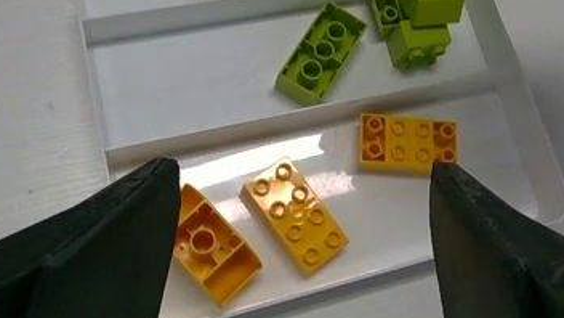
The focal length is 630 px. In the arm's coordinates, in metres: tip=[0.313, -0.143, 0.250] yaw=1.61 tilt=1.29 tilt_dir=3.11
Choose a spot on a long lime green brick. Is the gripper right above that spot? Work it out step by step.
Long lime green brick: pixel (321, 57)
Spot straight below the gripper: (227, 283)
Offset right in the image ≈ 0.049 m
Offset up in the image ≈ 0.139 m
Image right, in the arm's axes = (cos(yaw), sin(yaw)) = (cos(1.61), sin(1.61)) = (-0.039, 0.999)
Image up, in the arm's axes = (-sin(yaw), cos(yaw)) = (-0.999, -0.039)
Move = offset right · image right + offset up · image up = 0.049 · (-0.039, 0.999) + 0.139 · (-0.999, -0.039) = (-0.141, 0.044) m
New position = tip + move = (0.313, -0.143) + (-0.141, 0.044) = (0.172, -0.099) m
Length of the move = √((-0.141)² + 0.044²) = 0.148 m
Lined up (within 0.02 m)? 0.148 ≥ 0.02, so no
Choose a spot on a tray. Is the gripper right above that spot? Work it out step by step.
Tray: pixel (185, 65)
Spot straight below the gripper: (227, 283)
Offset right in the image ≈ -0.035 m
Offset up in the image ≈ 0.134 m
Image right, in the arm's axes = (cos(yaw), sin(yaw)) = (cos(1.61), sin(1.61)) = (-0.039, 0.999)
Image up, in the arm's axes = (-sin(yaw), cos(yaw)) = (-0.999, -0.039)
Move = offset right · image right + offset up · image up = -0.035 · (-0.039, 0.999) + 0.134 · (-0.999, -0.039) = (-0.133, -0.040) m
New position = tip + move = (0.313, -0.143) + (-0.133, -0.040) = (0.180, -0.183) m
Length of the move = √((-0.133)² + (-0.040)²) = 0.139 m
Lined up (within 0.02 m)? 0.139 ≥ 0.02, so no
